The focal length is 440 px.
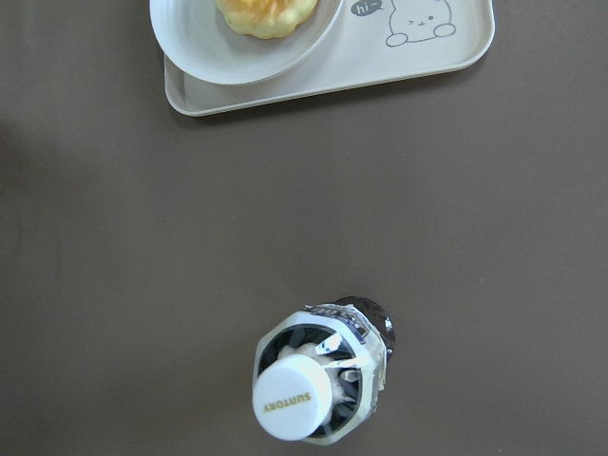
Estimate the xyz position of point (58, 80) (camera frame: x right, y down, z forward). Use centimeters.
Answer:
(-27.6, -16.4, 49.0)

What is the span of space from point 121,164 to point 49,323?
182 millimetres

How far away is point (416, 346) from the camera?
0.363 metres

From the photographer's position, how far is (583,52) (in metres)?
0.353

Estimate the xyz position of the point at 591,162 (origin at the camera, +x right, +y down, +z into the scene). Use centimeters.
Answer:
(22.4, -5.0, 34.4)

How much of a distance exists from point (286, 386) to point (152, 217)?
1.013 ft

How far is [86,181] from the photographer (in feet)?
1.525

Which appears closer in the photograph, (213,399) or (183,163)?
(213,399)

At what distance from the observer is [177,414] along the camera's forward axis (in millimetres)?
411

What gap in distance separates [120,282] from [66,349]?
92mm

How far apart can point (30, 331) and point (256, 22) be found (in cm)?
39.1

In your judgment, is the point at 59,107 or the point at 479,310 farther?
the point at 59,107

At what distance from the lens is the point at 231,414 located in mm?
397

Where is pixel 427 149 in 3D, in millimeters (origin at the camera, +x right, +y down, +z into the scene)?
(105, -66, 377)

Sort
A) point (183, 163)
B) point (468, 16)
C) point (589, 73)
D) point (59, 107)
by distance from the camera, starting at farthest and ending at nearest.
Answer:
point (59, 107), point (183, 163), point (468, 16), point (589, 73)

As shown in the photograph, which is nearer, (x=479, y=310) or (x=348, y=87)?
(x=479, y=310)

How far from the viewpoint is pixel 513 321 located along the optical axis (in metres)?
0.346

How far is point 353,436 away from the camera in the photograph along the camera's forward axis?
36.8 cm

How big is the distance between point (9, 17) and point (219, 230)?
38.3 centimetres

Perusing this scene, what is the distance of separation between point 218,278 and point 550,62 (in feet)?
1.120

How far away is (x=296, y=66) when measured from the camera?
1.355 feet

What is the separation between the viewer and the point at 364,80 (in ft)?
1.296

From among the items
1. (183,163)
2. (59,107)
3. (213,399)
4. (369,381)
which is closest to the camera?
(369,381)
